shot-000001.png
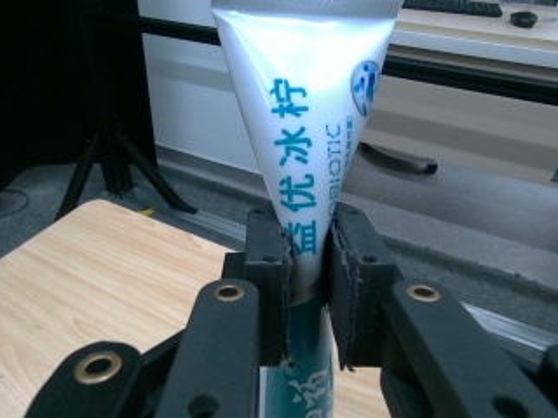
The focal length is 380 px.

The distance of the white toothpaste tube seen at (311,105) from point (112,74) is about one thousand four hundred ninety-seven millimetres.
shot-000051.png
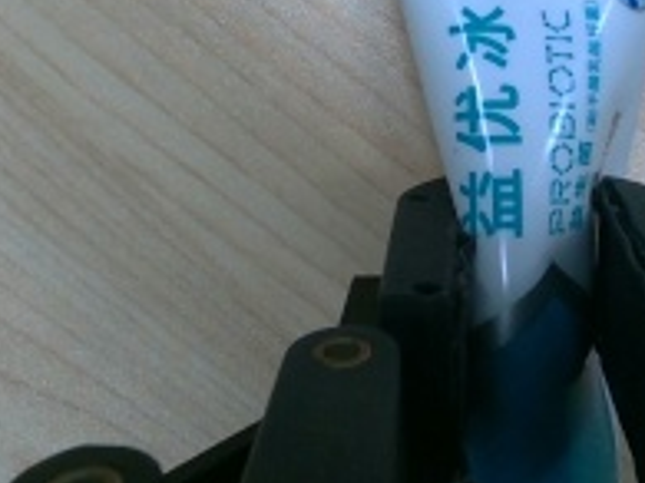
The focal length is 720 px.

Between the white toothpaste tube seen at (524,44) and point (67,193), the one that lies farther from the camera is point (67,193).
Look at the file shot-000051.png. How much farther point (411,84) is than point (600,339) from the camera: twenty-six millimetres.
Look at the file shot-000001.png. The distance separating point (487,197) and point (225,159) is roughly one thousand one hundred seventy-five millimetres.
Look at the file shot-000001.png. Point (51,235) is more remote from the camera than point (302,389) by four hundred twenty millimetres.
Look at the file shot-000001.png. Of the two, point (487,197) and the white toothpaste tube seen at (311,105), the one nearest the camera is the white toothpaste tube seen at (311,105).
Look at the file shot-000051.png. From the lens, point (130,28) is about one hundred sixteen millimetres away.
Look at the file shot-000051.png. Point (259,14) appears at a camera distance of one hundred thirteen millimetres.
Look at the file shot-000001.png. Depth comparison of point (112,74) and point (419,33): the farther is point (112,74).
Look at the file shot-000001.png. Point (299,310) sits ninety-four millimetres from the camera.
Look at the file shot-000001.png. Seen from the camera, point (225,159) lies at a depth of one thousand six hundred eighty-two millimetres.
